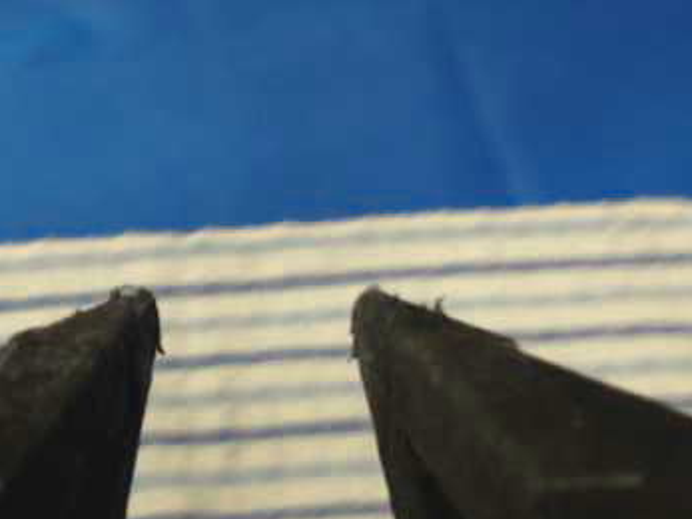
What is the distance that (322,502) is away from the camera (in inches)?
14.29

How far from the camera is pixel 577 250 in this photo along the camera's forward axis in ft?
1.360

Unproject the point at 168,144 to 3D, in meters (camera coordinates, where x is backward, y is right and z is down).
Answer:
(-0.424, -0.058, -0.038)

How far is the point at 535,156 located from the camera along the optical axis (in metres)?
0.434

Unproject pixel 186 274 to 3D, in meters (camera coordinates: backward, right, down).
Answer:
(-0.396, -0.049, 0.005)

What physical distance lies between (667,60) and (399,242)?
0.125 m

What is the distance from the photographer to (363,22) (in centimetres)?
45.9

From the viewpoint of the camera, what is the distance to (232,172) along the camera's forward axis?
0.420 meters

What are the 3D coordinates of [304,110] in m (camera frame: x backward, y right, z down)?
(-0.437, -0.014, -0.050)

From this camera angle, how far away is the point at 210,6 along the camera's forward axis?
458 millimetres

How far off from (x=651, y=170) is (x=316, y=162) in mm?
110

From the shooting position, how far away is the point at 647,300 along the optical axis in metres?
0.407

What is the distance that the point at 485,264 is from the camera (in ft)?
1.341

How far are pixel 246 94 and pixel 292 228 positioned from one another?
0.057m

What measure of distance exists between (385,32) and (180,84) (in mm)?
75

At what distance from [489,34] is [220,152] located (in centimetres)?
10.7

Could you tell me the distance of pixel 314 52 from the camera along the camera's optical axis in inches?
17.73

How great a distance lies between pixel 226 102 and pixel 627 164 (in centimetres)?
13.4
